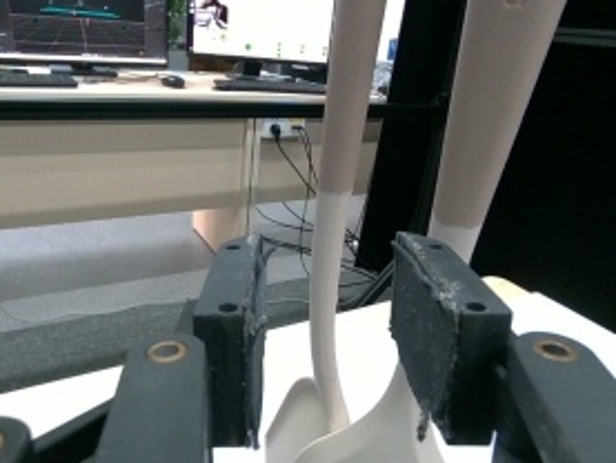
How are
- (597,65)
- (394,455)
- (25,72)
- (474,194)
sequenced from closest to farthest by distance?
(474,194)
(394,455)
(597,65)
(25,72)

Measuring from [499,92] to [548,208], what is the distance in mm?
1416

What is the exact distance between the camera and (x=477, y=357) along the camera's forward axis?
3.04 inches

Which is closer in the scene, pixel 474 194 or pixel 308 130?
pixel 474 194

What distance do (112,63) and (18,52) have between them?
1.008 feet

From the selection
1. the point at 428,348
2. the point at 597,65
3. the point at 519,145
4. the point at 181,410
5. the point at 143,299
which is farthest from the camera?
the point at 143,299

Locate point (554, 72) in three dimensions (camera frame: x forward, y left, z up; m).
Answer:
(1.322, -0.663, 0.428)

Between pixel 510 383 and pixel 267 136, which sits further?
pixel 267 136

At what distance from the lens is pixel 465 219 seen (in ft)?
0.48

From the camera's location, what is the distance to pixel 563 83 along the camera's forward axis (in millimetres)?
1309

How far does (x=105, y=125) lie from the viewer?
1498mm

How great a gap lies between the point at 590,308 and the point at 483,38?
1428 millimetres

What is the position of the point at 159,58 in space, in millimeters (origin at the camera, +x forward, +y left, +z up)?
(1861, 579, 669)

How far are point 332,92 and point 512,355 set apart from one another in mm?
116

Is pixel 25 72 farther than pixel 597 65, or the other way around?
pixel 25 72

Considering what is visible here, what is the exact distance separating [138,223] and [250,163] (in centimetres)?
96.6

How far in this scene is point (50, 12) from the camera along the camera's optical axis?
1.61 m

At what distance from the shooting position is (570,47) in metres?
1.28

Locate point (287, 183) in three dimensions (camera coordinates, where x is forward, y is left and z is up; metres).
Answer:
(1.899, 0.080, 0.187)

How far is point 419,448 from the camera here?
180 mm

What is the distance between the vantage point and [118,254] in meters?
2.13

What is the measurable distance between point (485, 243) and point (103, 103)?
3.960ft

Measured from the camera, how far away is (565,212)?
53.20 inches
